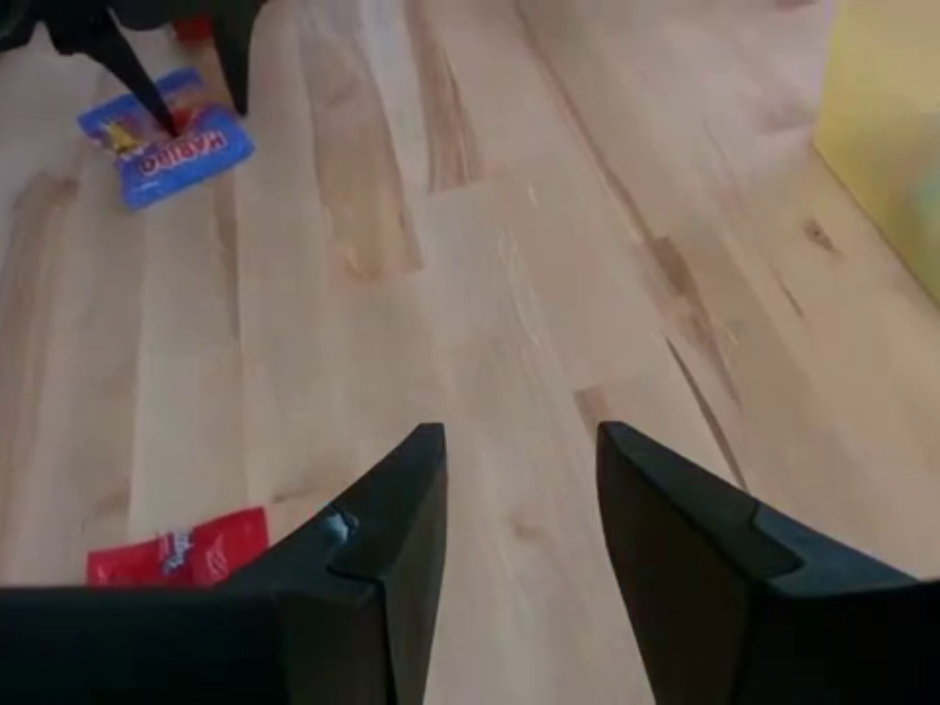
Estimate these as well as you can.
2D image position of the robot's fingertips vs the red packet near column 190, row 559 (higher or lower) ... higher
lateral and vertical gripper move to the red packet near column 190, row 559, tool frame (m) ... left by 0.111 and down by 0.091
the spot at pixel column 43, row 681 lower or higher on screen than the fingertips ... lower
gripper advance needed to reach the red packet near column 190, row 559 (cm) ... 8.7
